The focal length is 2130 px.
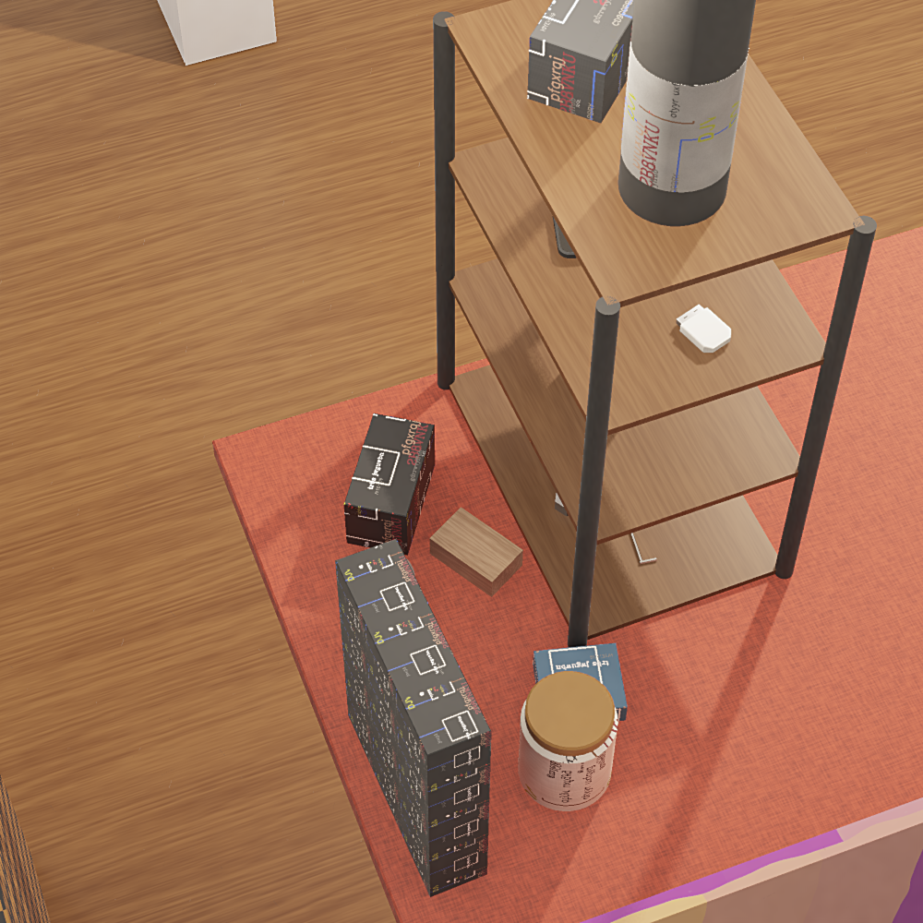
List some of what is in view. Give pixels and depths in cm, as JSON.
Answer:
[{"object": "block", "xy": [475, 552], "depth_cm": 209.1}, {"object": "box", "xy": [389, 482], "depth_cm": 208.7}]

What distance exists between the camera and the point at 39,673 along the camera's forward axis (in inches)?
115.32

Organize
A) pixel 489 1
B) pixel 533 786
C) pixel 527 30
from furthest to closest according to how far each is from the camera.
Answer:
pixel 489 1
pixel 533 786
pixel 527 30

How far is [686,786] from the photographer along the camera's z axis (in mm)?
1975

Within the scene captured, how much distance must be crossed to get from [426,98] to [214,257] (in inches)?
19.11

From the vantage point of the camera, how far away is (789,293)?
1.871 metres

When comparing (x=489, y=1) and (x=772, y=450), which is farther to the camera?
(x=489, y=1)

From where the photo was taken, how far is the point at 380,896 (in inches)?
107.85

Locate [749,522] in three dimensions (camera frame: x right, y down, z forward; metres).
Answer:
(0.290, 0.062, 2.136)

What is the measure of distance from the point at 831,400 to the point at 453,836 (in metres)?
0.503

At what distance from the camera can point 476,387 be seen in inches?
87.99

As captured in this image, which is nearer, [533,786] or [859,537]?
[533,786]

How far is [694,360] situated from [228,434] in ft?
4.745

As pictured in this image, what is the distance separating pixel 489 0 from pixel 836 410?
5.564 feet

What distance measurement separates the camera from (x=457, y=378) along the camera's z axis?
2241 millimetres

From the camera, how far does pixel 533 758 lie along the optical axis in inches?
74.71

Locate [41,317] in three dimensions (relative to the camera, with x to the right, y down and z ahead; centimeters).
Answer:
(-65.0, -22.2, 329.4)

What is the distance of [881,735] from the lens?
6.583 feet
